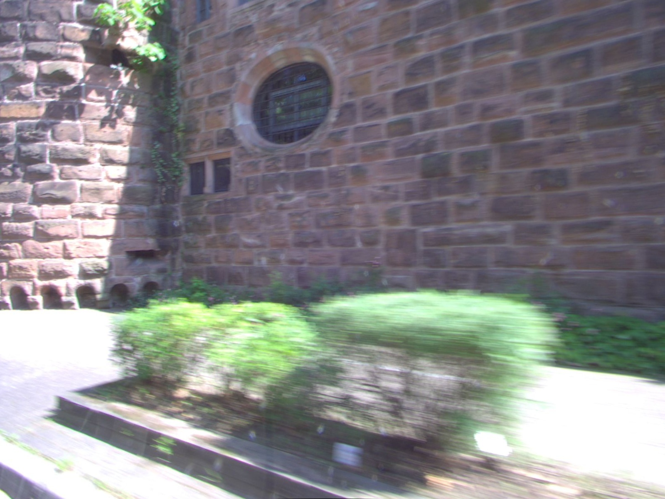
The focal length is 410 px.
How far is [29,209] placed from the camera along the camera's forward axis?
9.01 metres

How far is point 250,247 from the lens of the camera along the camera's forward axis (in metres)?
9.38

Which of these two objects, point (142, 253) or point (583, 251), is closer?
point (583, 251)

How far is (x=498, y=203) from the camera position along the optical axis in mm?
6676

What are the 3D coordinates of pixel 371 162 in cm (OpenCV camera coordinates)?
(74, -160, 788)

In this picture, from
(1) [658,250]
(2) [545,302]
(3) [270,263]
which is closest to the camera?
(2) [545,302]

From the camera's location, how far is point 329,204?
8305mm

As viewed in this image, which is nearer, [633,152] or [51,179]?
[633,152]

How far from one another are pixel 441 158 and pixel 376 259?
82.5 inches

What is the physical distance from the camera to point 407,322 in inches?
256

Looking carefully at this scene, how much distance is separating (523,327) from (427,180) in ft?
9.84

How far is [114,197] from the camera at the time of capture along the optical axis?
9.51m

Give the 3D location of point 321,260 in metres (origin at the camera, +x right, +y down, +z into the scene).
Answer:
(-0.22, 0.22, 8.38)

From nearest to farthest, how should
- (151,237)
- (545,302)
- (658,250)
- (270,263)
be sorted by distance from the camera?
(545,302) < (658,250) < (270,263) < (151,237)

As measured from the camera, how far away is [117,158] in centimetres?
952

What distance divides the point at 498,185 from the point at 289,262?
4368mm

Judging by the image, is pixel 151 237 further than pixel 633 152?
Yes

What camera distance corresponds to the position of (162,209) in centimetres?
1007

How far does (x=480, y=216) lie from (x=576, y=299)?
6.05ft

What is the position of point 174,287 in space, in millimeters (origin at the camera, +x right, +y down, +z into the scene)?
(-4050, 930, 10346)

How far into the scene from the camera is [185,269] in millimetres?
10480

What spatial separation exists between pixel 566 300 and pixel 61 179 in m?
10.4

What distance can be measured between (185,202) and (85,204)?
7.36ft
